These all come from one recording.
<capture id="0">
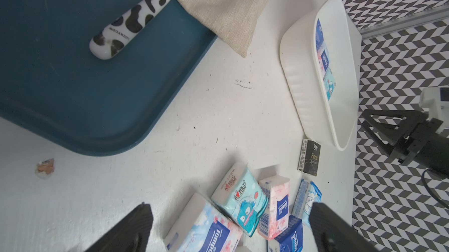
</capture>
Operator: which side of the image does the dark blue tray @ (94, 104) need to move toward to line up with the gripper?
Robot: right
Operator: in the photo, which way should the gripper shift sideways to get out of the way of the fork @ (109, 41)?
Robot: right
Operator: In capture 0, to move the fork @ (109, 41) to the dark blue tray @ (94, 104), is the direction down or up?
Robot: down
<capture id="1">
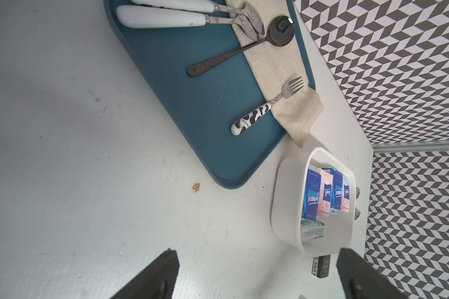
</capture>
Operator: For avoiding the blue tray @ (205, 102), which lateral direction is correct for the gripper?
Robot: right
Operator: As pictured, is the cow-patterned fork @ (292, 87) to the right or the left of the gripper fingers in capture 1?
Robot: right
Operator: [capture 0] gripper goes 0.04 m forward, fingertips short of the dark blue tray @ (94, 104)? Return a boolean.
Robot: true
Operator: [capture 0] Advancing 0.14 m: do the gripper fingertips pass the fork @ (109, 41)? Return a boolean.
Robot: true
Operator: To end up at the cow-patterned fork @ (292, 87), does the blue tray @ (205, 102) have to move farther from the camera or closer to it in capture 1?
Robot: farther
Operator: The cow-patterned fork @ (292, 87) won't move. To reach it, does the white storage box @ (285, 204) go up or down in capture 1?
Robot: up
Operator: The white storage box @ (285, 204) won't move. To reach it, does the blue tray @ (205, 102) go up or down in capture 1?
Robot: down
